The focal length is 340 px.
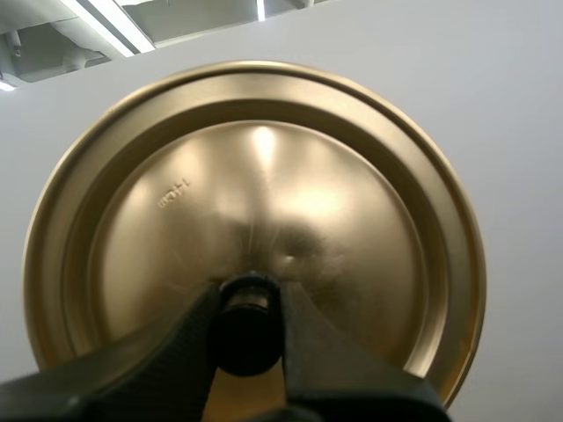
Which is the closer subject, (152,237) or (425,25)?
(152,237)

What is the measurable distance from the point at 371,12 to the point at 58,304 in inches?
13.54

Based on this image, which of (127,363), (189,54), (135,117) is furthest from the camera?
(189,54)

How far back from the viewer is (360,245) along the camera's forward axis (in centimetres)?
15.1

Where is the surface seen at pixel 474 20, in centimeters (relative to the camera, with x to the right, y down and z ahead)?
(18.6, -18.9, 33.7)

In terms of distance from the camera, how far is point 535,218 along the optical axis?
0.370 meters

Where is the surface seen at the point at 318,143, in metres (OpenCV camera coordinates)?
(0.014, -0.029, 0.151)

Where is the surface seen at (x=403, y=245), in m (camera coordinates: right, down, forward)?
(0.051, 0.016, 0.151)

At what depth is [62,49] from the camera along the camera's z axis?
7.929 ft

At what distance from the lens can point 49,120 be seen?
32.1 centimetres

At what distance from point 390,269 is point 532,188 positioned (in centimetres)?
30.0

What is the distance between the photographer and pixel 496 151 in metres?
0.345

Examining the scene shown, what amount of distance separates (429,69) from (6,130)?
1.347 ft

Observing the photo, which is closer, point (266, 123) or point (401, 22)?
point (266, 123)

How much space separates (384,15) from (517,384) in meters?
0.444

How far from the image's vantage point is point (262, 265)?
14.9cm

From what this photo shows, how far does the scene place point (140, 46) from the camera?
87.89 inches

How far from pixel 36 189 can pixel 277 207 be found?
0.300 metres

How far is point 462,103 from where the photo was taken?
1.101 ft

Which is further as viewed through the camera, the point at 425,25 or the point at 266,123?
the point at 425,25

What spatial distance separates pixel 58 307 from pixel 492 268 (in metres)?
0.405

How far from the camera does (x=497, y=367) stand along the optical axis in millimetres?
403

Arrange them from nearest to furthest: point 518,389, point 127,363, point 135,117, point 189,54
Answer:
point 127,363 < point 135,117 < point 189,54 < point 518,389
